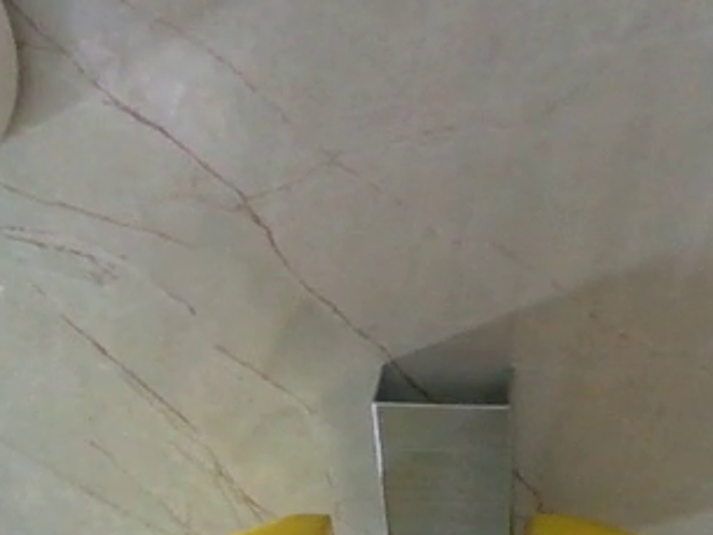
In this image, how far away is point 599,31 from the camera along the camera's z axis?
0.225ft

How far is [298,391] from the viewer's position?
0.304 ft

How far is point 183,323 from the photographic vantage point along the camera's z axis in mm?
90

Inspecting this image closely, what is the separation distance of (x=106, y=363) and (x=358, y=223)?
32 millimetres

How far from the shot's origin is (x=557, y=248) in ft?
0.260

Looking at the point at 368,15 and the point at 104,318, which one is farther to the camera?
the point at 104,318

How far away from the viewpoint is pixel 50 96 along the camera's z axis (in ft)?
0.261

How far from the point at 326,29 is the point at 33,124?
0.092 ft

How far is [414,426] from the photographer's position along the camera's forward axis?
87mm

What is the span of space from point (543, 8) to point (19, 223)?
0.170 feet

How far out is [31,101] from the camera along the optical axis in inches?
3.16

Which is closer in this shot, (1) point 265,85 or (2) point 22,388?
(1) point 265,85

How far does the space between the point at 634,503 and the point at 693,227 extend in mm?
32

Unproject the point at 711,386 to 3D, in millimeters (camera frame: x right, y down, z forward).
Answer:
(33, 11, 84)

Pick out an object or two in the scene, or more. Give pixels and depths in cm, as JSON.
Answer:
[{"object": "staple strip", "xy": [447, 503], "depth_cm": 9.1}]

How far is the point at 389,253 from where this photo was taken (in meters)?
0.082

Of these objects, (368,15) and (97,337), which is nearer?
(368,15)

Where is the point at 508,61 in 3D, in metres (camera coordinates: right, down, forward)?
(0.012, -0.016, 0.071)
